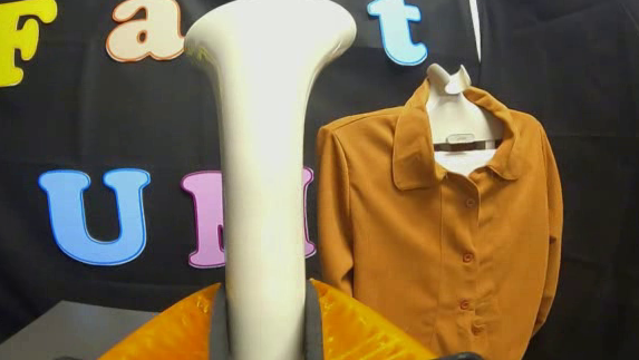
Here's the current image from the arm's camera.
distance from the surface at (x=486, y=157) to the surface at (x=370, y=39) in m? Round it. Format: JSON

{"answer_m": 0.71}

What's the distance from my viewpoint to the surface at (x=562, y=44) in m? Round it. Format: JSON

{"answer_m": 0.85}

Depth of the surface at (x=243, y=229) from the viewer in m? Round it. Format: JSON

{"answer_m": 0.13}

What distance separates the surface at (x=11, y=148) from the camera in m? Round it. Format: JSON

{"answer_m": 0.72}

Quick one: depth of the surface at (x=338, y=98) in m? Round it. Format: JSON

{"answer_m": 1.03}

Who's farther from the camera here, the surface at (x=486, y=157) or the surface at (x=503, y=9)? Format: JSON

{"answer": "surface at (x=503, y=9)"}

